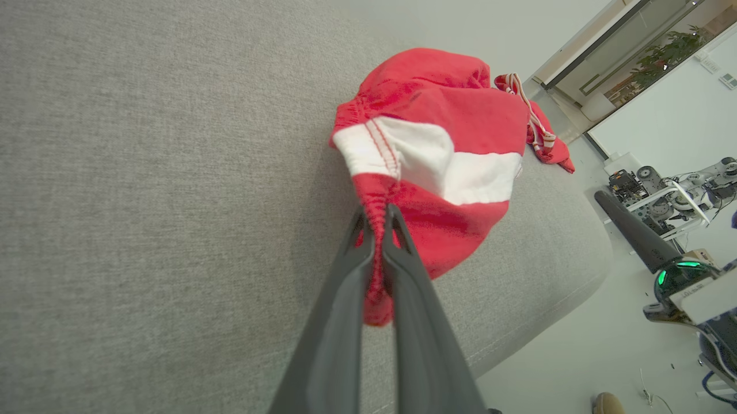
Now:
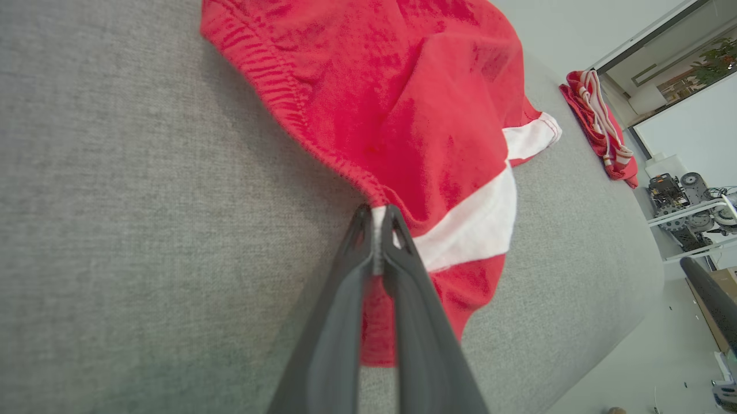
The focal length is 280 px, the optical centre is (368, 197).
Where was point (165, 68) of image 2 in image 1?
[119, 63]
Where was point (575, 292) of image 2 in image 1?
[500, 246]
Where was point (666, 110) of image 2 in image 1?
[614, 113]
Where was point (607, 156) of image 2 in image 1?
[535, 143]
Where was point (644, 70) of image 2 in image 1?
[589, 80]
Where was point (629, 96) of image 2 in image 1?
[580, 105]
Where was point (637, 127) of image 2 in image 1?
[591, 132]
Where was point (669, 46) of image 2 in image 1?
[608, 57]
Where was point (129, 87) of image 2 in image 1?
[91, 74]
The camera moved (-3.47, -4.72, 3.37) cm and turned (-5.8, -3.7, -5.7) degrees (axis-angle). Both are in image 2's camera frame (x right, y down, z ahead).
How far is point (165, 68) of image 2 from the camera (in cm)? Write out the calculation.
Match in image 1: (119, 63)
Lens distortion: too large to triangulate
Depth by eye ≈ 11.1 cm
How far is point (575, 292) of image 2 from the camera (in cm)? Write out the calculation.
Match in image 1: (500, 246)
Lens distortion: small
Without the rotation = (500, 246) rotated by (5.8, 3.7, 5.7) degrees = (516, 232)
Parallax in y = 232 - 292 = -60 px
Pixels from centre = 232 - 197 = 35 px
Depth = (focal length × move down - pixels from centre × move ahead) / parallax = (280 × (-4.72) - 35 × 3.37) / (-60) = (-1321.6 - 117.95) / (-60) = -1439.55 / (-60) = 24.0 cm
